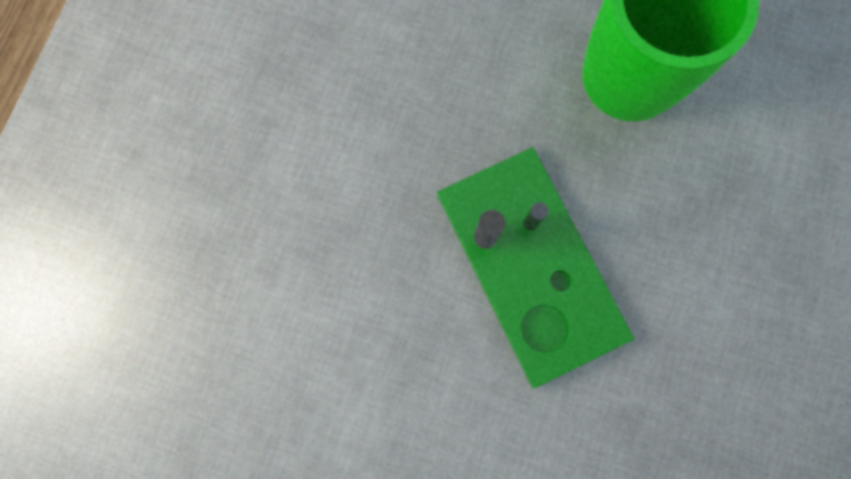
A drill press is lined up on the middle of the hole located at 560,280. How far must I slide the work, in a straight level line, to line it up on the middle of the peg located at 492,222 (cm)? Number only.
4.4
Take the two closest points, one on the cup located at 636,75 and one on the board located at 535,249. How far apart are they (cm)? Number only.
4.3
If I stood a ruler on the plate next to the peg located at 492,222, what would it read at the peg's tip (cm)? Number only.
3.8
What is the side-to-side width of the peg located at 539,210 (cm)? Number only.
0.8
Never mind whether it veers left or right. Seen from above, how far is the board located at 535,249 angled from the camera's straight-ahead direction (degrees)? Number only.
21
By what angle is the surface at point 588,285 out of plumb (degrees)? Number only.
90
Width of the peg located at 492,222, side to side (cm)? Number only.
1.2
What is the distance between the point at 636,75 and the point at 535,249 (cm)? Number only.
9.7
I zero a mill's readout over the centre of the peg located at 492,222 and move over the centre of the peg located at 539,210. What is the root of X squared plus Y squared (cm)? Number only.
2.5
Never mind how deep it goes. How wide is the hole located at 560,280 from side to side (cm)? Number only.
1.1
